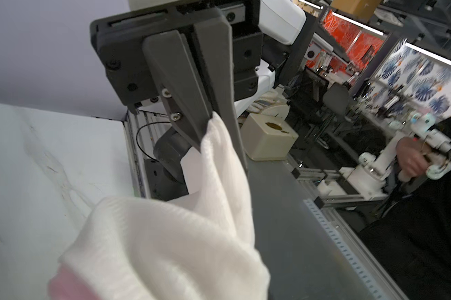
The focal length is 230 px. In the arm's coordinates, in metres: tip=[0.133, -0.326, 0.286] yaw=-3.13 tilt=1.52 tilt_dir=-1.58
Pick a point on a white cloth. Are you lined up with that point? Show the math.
White cloth: pixel (174, 280)
Spot straight below the gripper: (232, 277)
Offset right in the picture ≈ -0.025 m
Offset up in the picture ≈ -0.015 m
Picture right, in the arm's axes = (cos(yaw), sin(yaw)) = (cos(-3.13), sin(-3.13)) = (-1.000, -0.012)
Picture up, in the arm's axes = (-sin(yaw), cos(yaw)) = (0.012, -1.000)
Move = offset right × picture right + offset up × picture up = -0.025 × (-1.000, -0.012) + (-0.015) × (0.012, -1.000) = (0.025, 0.015) m
Goal = tip + move = (0.133, -0.326) + (0.025, 0.015) = (0.158, -0.311) m
Distance to move = √(0.025² + 0.015²) = 0.029 m
Lined up (within 0.02 m)? 0.029 ≥ 0.02, so no
